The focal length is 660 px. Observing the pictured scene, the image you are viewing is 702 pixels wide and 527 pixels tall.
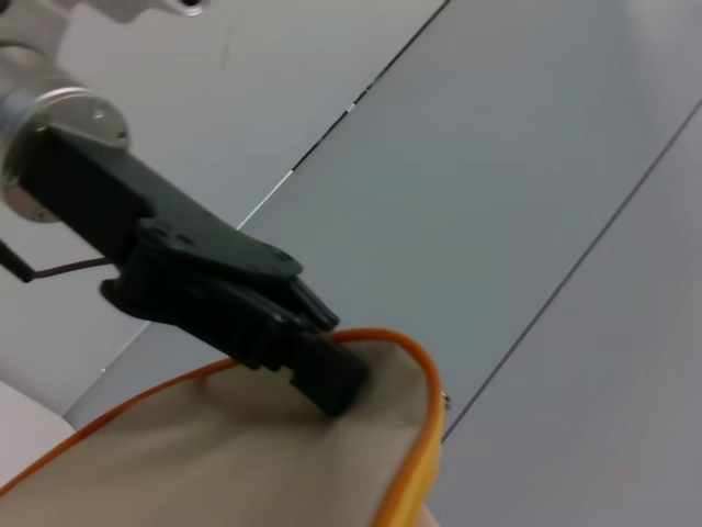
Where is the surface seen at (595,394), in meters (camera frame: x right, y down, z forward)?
(0.191, 0.105, 0.542)

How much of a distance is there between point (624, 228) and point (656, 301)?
82 mm

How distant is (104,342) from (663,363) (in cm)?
60.0

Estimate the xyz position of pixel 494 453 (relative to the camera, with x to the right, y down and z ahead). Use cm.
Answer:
(11.1, 15.5, 54.9)

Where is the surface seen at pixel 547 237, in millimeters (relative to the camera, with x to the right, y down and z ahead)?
(183, -27, 643)

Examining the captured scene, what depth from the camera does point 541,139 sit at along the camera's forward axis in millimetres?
716

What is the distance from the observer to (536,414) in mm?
552

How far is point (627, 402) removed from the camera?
52.8cm

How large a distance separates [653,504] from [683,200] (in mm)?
273

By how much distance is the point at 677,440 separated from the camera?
0.498 meters

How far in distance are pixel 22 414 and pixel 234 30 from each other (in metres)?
0.467

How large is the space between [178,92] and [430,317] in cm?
37.3

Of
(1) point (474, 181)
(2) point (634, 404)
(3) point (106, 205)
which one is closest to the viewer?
(3) point (106, 205)

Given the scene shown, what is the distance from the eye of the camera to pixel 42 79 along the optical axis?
0.668 feet

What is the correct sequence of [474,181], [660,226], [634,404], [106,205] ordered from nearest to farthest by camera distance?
[106,205] → [634,404] → [660,226] → [474,181]

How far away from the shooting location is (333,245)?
0.760 metres

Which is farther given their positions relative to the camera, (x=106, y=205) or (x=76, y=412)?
(x=76, y=412)

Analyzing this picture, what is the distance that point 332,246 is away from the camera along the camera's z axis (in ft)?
2.494

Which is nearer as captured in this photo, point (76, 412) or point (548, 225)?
point (548, 225)

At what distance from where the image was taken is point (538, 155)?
0.706m

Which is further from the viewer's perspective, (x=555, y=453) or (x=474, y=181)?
(x=474, y=181)

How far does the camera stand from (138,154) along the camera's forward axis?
734 mm
